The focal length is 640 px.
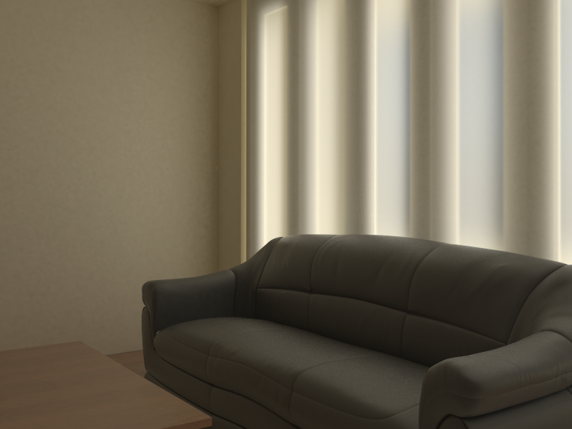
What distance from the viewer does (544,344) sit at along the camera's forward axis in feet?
6.87

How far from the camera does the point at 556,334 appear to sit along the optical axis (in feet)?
7.11

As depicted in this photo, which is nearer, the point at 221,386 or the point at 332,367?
the point at 332,367

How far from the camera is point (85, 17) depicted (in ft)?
14.4

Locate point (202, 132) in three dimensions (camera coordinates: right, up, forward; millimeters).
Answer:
(-644, 630, 4934)

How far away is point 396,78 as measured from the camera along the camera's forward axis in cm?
342

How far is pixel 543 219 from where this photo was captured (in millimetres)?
2751

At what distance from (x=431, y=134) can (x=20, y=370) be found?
214 cm

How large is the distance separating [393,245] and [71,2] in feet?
9.29

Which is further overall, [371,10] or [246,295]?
[246,295]

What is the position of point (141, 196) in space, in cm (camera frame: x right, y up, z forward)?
(-105, 13, 466)

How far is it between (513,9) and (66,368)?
2388mm

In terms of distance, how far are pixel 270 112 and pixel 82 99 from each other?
129 cm

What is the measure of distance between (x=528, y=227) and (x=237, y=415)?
4.91ft

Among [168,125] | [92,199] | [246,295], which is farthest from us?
[168,125]

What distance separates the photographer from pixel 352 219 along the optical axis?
3.73 meters

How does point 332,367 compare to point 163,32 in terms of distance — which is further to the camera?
point 163,32

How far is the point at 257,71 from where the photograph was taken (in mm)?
4506

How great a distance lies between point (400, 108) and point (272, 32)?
1351 millimetres

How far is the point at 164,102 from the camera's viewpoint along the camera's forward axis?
4.74 m

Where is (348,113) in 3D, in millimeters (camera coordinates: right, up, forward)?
(364, 586, 3738)

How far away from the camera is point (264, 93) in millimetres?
4439

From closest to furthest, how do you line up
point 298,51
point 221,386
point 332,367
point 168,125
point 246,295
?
point 332,367 → point 221,386 → point 246,295 → point 298,51 → point 168,125
